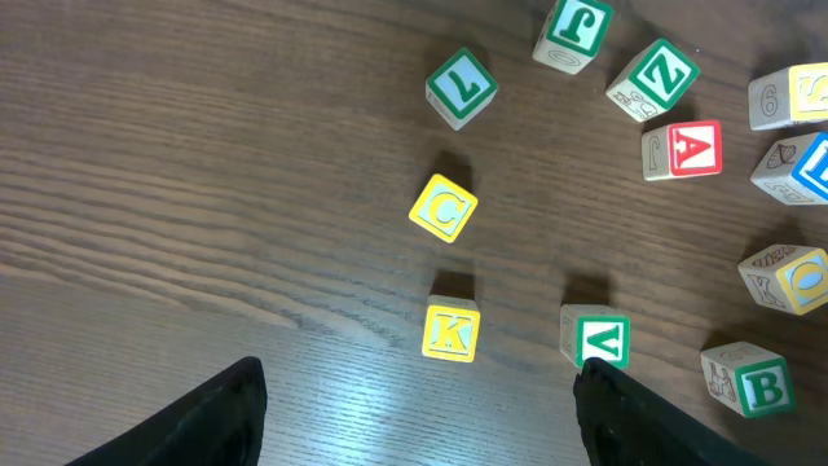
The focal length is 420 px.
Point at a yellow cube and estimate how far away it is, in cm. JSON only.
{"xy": [446, 202], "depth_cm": 23.6}
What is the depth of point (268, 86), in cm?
26.5
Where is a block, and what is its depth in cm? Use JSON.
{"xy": [745, 370], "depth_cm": 23.7}
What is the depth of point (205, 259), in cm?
27.1
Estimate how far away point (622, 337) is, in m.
0.237
